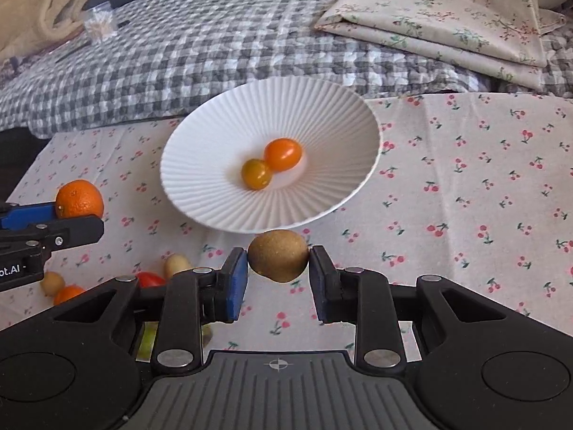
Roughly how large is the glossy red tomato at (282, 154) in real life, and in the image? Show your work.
Real span ~ 3.8 cm
Edge pixels: (264, 159), (302, 149)
Span in pixels = sqrt((302 - 264)**2 + (159 - 149)**2) = 39 px
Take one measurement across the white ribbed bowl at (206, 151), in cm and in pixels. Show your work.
Real span ~ 20.9 cm
Edge pixels: (161, 180), (379, 130)
Span in pixels = sqrt((379 - 161)**2 + (180 - 130)**2) = 224 px
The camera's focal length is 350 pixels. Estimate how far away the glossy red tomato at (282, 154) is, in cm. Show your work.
Depth = focal length * real span / span in pixels = 350 * 3.8 / 39 = 34.1 cm
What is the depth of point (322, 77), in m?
0.411
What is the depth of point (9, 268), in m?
0.122
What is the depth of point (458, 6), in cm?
43.5
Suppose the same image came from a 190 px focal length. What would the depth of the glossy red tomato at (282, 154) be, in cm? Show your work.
Depth = focal length * real span / span in pixels = 190 * 3.8 / 39 = 18.5 cm
